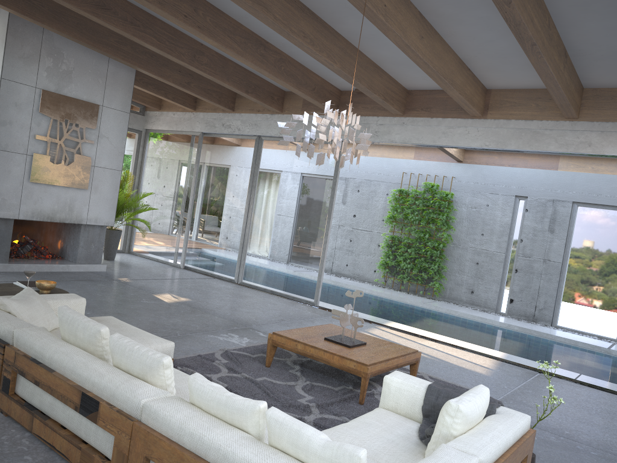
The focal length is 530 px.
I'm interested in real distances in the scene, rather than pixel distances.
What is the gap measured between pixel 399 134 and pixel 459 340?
3160mm

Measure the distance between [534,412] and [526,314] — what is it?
6180 mm

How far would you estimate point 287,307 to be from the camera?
8.29m

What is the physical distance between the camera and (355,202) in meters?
13.3

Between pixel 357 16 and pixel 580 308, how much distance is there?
24.7 feet

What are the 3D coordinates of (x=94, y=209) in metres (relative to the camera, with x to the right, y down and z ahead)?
(-3.47, -0.36, 8.67)

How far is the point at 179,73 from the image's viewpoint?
29.1 feet

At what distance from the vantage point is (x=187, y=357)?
198 inches

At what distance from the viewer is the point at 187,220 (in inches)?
420

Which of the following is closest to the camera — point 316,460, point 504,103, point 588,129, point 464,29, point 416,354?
point 316,460

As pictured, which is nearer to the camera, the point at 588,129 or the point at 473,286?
the point at 588,129

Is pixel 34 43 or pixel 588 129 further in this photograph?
pixel 34 43

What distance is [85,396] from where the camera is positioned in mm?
2815

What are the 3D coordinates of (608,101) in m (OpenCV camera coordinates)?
(3.53, -1.53, 6.29)

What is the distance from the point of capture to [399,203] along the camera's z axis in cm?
1235

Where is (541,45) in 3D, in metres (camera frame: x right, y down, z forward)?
(2.12, -1.69, 4.86)

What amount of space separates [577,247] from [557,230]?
0.48m

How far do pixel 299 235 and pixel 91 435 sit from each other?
644 centimetres

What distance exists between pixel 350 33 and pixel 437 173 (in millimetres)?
6378

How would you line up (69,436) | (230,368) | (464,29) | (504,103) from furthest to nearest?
(504,103), (464,29), (230,368), (69,436)

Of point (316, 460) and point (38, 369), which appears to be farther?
point (38, 369)

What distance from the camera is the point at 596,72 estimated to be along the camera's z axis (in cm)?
595

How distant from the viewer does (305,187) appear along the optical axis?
9072mm
